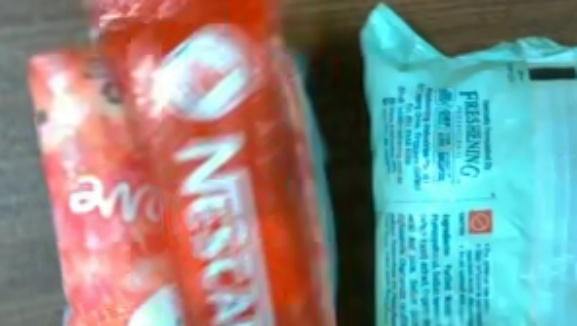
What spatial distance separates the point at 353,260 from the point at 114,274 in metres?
0.058

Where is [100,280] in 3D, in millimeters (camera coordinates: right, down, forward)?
(-37, 24, 137)

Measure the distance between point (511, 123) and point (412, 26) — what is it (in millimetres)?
44

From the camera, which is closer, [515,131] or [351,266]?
[515,131]

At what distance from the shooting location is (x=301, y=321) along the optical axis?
11.8cm

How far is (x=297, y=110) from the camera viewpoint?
0.121 metres

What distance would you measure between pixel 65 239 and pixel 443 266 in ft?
0.255

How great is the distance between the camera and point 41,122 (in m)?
0.137

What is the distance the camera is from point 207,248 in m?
0.119

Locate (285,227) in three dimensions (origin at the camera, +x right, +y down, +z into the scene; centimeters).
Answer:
(0.0, 1.2, 11.8)

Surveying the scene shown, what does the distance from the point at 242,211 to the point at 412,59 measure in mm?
57

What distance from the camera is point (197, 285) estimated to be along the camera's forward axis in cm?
12.0

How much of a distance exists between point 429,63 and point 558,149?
35mm

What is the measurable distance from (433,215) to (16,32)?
0.357ft

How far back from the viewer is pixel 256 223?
11.7cm

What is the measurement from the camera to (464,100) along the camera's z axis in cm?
13.4

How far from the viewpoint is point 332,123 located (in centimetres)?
16.3

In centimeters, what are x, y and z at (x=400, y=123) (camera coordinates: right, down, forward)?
(2.5, -0.9, 13.7)

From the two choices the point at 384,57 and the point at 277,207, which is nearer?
the point at 277,207

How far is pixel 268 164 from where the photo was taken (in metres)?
0.117

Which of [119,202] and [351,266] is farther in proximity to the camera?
[351,266]
